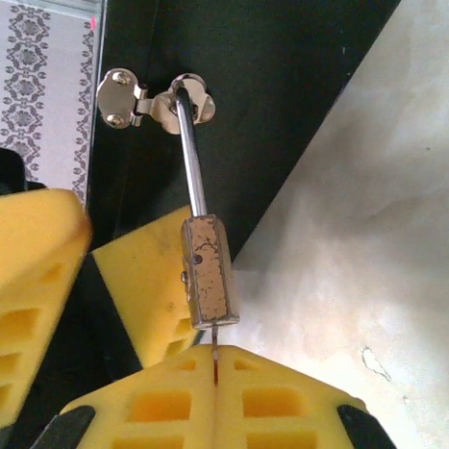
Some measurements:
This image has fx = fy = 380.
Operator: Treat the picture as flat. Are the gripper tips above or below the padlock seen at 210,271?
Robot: below
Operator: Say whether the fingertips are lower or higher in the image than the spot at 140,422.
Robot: higher
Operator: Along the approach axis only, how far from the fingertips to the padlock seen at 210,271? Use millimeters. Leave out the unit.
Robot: 6
